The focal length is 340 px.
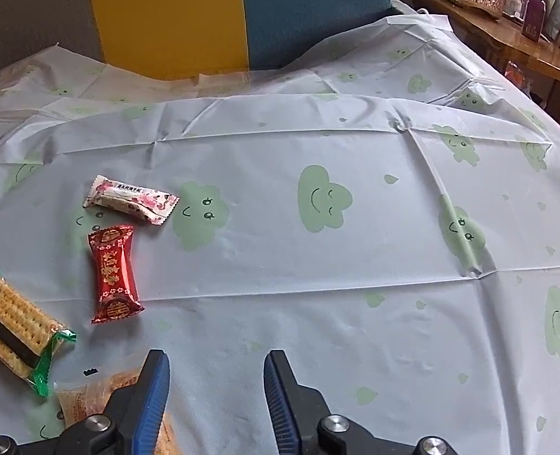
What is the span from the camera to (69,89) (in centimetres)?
56.8

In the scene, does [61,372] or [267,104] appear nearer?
[61,372]

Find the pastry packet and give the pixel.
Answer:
(103, 391)

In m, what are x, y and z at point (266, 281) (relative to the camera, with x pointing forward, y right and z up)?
(0.225, -0.009, -0.036)

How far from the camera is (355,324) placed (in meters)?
0.21

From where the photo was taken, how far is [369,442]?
66 mm

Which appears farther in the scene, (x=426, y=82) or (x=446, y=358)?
(x=426, y=82)

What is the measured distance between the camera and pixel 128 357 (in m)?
0.18

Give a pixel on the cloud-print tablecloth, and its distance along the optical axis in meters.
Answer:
[388,243], 0.248 meters

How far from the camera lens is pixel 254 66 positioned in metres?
0.80

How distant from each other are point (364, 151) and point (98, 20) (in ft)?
2.57

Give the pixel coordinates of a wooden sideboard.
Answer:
(525, 40)

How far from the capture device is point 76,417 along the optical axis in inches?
5.59

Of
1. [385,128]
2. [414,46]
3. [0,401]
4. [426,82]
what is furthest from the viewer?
[414,46]

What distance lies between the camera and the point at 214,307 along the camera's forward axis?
0.694 ft

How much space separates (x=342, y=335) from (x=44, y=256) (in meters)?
0.24

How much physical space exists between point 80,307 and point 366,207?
0.23 m

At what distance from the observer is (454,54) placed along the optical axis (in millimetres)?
528

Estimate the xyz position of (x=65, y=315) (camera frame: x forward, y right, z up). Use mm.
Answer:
(198, -151, -61)

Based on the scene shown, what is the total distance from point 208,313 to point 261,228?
0.08 m
